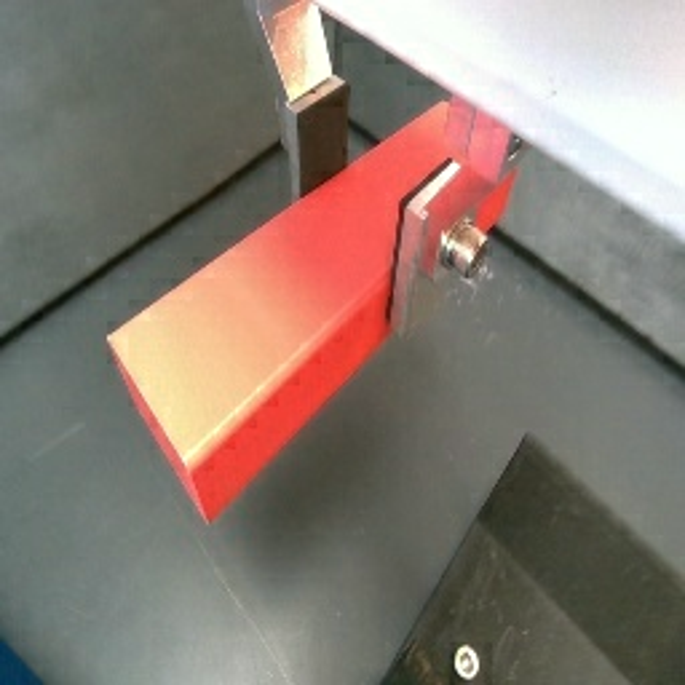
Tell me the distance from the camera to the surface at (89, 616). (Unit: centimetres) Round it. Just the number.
19
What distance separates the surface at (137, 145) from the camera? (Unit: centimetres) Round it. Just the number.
28
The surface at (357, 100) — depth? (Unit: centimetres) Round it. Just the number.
36
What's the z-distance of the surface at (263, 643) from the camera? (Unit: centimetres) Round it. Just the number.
19
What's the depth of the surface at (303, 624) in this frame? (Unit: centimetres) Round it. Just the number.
19
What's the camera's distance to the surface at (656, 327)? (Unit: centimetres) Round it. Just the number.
26
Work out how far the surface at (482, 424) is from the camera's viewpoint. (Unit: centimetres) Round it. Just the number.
24
